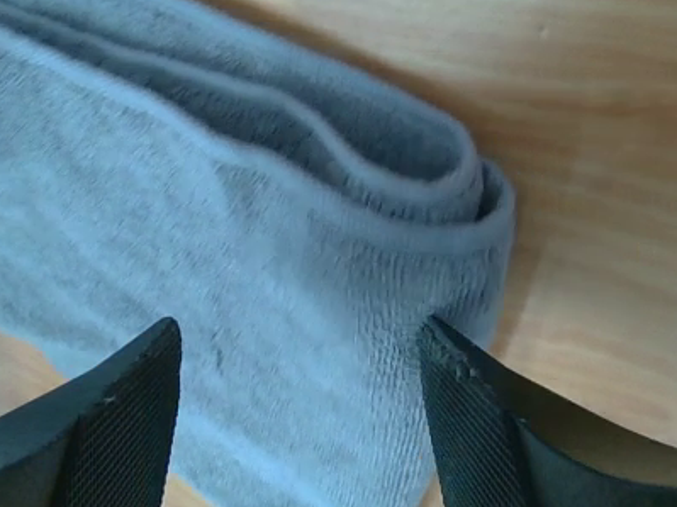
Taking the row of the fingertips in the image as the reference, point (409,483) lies below it.
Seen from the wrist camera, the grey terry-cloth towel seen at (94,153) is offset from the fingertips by 0.062 meters left.
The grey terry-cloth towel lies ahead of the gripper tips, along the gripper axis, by 0.064 meters.
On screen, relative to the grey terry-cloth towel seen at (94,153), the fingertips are lower.
